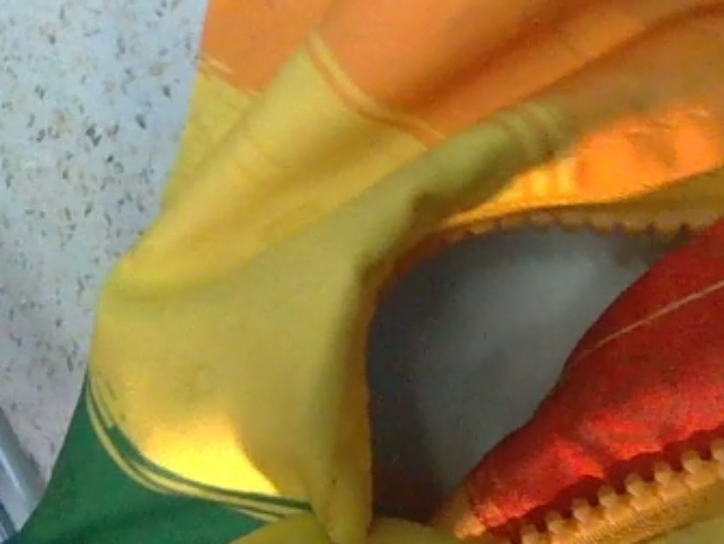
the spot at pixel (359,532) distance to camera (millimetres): 86
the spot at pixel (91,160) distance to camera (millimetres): 197
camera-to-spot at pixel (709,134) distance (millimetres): 102
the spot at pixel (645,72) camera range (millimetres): 103
